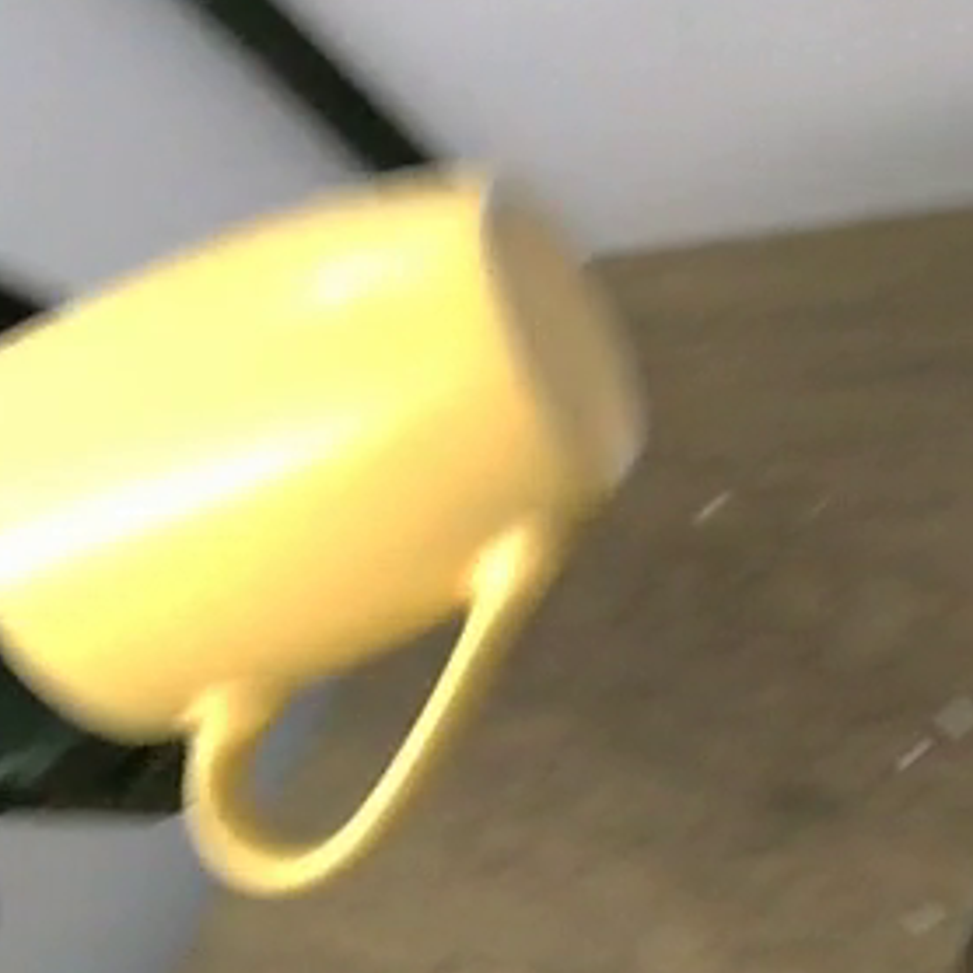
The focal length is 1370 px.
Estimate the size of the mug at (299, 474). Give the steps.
Physical size ≈ 12.3 cm
Endpoints: (65, 709), (550, 224)
Size in the image = sqrt((550 - 65)^2 + (709 - 224)^2) = 686 px
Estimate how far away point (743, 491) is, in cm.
59.0
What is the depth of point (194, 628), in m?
0.231
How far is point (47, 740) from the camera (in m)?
0.286
